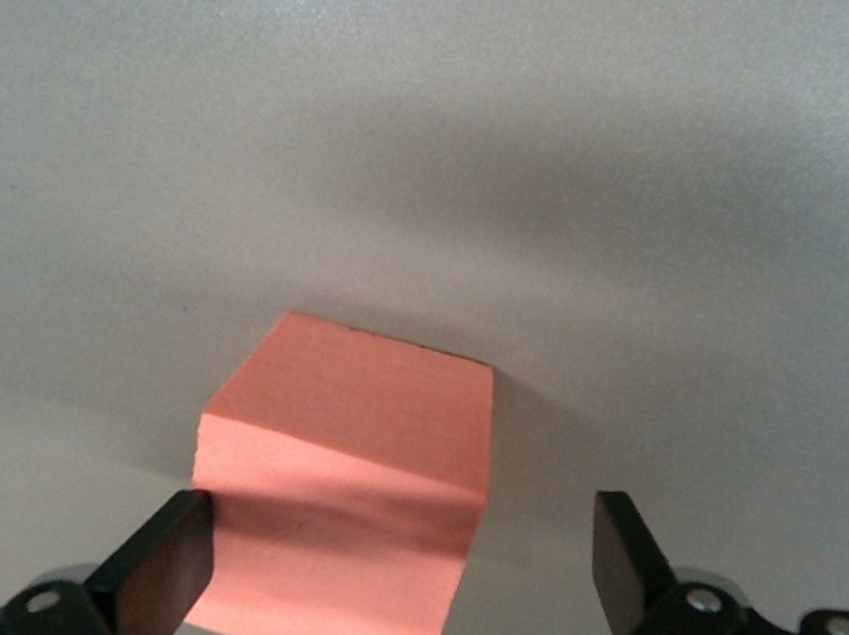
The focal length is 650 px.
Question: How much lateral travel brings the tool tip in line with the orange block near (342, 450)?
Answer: left: 1.1 cm

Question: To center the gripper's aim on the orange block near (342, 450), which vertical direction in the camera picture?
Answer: up

